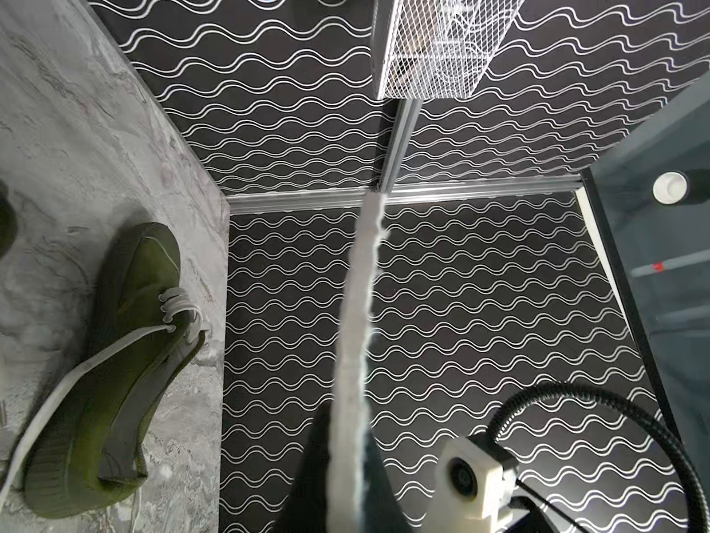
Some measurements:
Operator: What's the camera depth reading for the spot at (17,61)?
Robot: ~0.213 metres
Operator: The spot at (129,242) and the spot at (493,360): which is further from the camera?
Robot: The spot at (493,360)
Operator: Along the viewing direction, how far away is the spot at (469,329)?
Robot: ~0.735 metres
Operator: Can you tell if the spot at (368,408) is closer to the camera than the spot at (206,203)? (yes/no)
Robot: No
